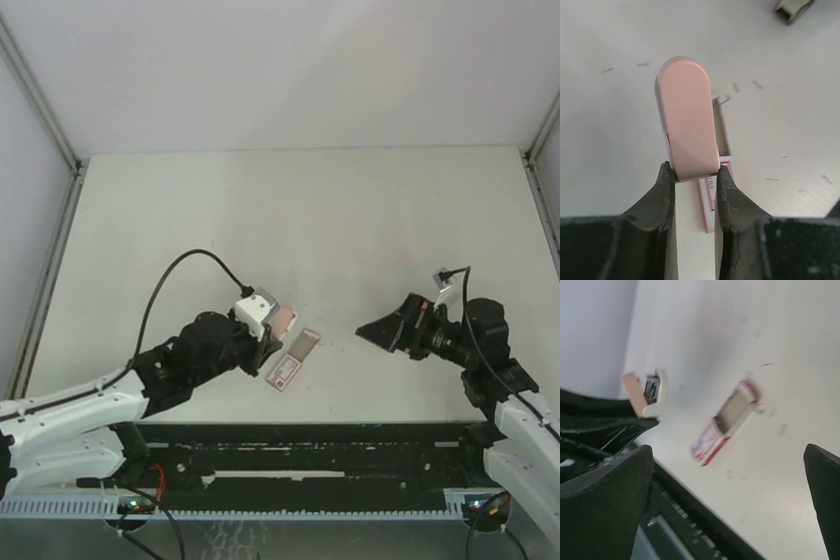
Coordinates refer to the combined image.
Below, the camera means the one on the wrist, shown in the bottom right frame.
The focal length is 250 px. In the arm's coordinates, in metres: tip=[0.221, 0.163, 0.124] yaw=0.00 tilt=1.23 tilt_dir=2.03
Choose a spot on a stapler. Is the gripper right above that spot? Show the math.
Stapler: pixel (648, 391)
Where the gripper would land: (834, 449)
Offset right in the image: about -0.163 m
Offset up in the image: about 0.067 m
Image right, in the arm's axes = (cos(yaw), sin(yaw)) = (cos(0.00), sin(0.00)) = (1.000, 0.000)
Image up, in the arm's axes = (-sin(yaw), cos(yaw)) = (0.000, 1.000)
Move = offset right * image right + offset up * image up = -0.163 * (1.000, 0.000) + 0.067 * (0.000, 1.000) = (-0.163, 0.067) m
Goal = tip + move = (0.221, 0.163) + (-0.163, 0.067) = (0.058, 0.230) m
Distance to move = sqrt((-0.163)^2 + 0.067^2) = 0.176 m
Lined up (within 0.02 m)? 0.176 >= 0.02, so no
